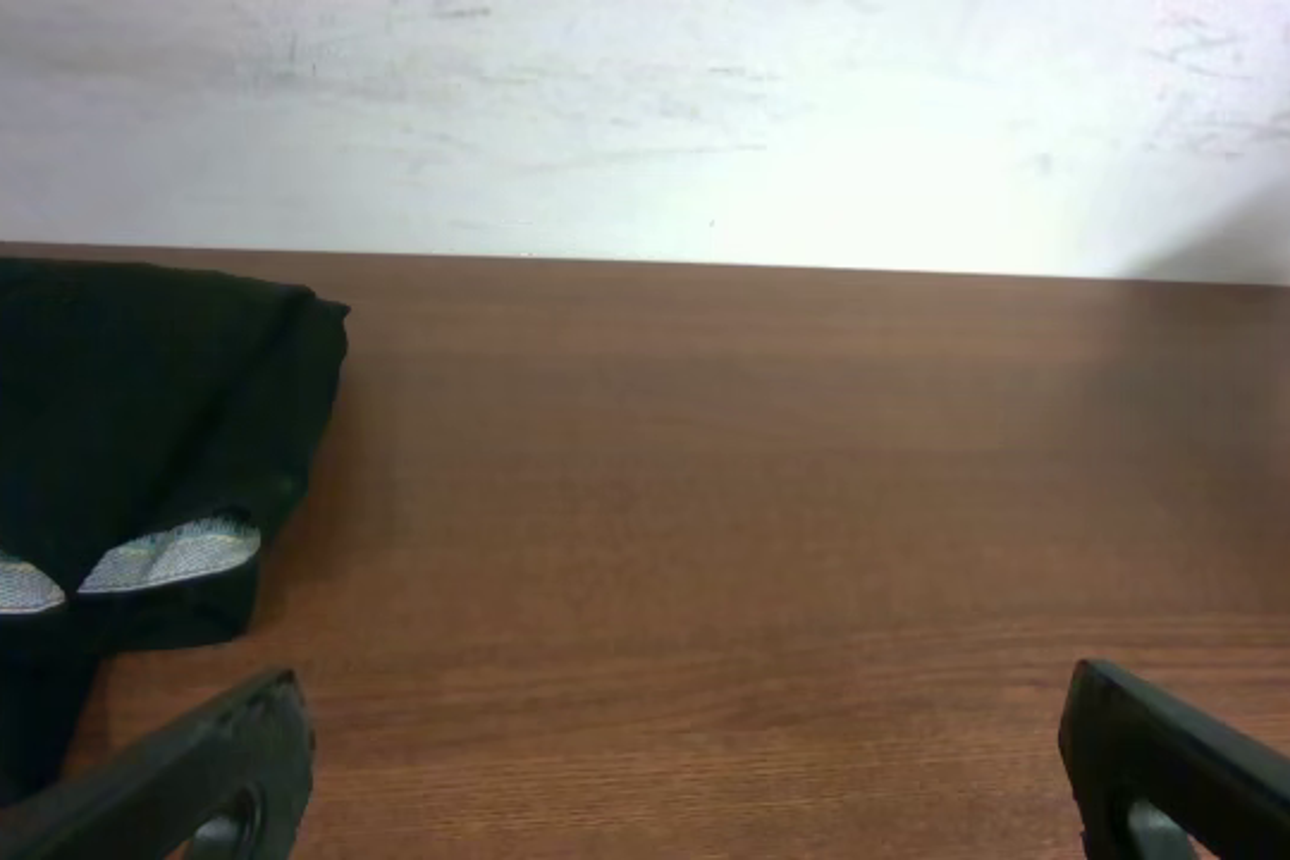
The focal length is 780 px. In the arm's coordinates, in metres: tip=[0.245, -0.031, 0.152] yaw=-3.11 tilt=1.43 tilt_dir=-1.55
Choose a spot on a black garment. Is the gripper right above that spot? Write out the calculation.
Black garment: at (130, 381)
Going straight down, the gripper lands: below the picture
Gap right in the picture ~ -0.222 m
Gap up in the picture ~ 0.212 m
Picture right, in the arm's axes = (cos(yaw), sin(yaw)) = (cos(-3.11), sin(-3.11)) = (-1.000, -0.032)
Picture up, in the arm's axes = (-sin(yaw), cos(yaw)) = (0.032, -1.000)
Move = gap right * picture right + gap up * picture up = -0.222 * (-1.000, -0.032) + 0.212 * (0.032, -1.000) = (0.229, -0.205) m
Goal = tip + move = (0.245, -0.031) + (0.229, -0.205) = (0.474, -0.236) m
Length of the move = sqrt(0.229**2 + (-0.205)**2) = 0.307 m
Lined up (within 0.02 m)? 0.307 >= 0.02, so no
